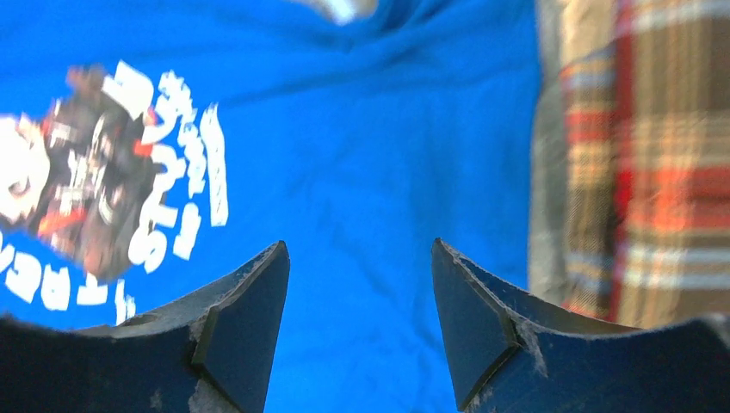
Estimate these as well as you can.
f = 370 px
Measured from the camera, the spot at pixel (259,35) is 0.269 m away.
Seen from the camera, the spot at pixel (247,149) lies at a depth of 0.278 m.
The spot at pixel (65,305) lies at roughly 0.304 m from the camera.
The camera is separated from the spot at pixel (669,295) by 0.184 m.
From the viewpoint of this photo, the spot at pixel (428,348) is 0.262 m away.
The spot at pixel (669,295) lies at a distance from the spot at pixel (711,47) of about 0.117 m.
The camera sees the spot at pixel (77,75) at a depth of 0.297 m.
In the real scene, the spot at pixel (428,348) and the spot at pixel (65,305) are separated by 0.294 m, point to point.
